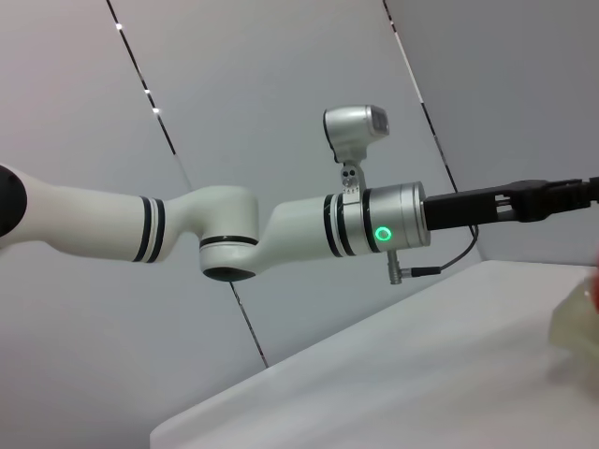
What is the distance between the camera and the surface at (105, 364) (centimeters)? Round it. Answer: 82 cm
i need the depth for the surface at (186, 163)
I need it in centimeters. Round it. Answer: 86 cm
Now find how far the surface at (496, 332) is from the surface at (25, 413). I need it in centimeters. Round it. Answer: 64 cm
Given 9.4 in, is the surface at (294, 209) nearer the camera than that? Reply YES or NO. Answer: NO
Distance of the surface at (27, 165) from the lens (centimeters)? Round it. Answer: 80 cm
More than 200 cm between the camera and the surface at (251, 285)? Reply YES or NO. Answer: NO
